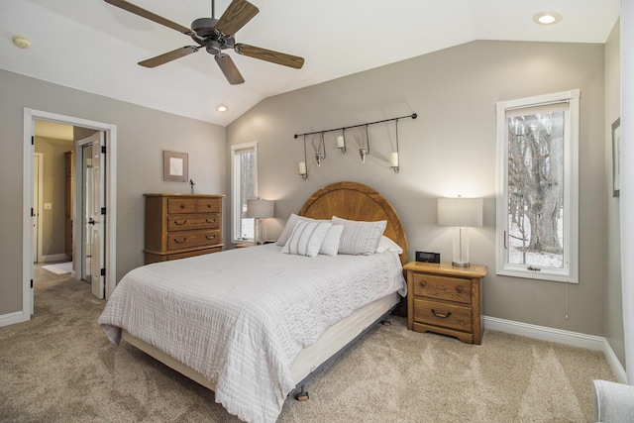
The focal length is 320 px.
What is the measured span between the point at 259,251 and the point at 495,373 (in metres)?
2.36

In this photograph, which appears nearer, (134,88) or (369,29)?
(369,29)

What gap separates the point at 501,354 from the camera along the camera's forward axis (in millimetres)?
2613

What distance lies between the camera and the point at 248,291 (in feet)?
6.38

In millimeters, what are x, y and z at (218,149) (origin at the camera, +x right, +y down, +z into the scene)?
(-1630, -1032, 5340)

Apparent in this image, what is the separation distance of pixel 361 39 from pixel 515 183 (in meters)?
2.06

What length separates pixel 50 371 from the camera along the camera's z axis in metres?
2.35

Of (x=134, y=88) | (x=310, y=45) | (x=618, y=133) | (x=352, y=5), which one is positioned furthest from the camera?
(x=134, y=88)

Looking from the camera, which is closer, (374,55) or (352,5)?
(352,5)

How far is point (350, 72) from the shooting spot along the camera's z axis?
13.0 feet

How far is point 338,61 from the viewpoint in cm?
371

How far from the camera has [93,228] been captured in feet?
14.3

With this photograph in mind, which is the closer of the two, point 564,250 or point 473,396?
point 473,396

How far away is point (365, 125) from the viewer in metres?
3.88

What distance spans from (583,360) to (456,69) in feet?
9.18

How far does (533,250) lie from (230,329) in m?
2.81

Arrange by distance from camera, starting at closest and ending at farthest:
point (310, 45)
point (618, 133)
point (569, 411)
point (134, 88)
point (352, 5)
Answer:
point (569, 411)
point (618, 133)
point (352, 5)
point (310, 45)
point (134, 88)

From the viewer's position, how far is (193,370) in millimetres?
1998

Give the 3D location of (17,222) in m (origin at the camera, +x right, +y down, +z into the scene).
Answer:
(-3.09, 0.11, 3.33)

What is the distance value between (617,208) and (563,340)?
49.8 inches

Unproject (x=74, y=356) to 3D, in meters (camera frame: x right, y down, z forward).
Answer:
(-1.95, 1.16, 2.60)

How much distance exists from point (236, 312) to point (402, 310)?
2.25 meters

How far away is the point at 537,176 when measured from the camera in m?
2.97
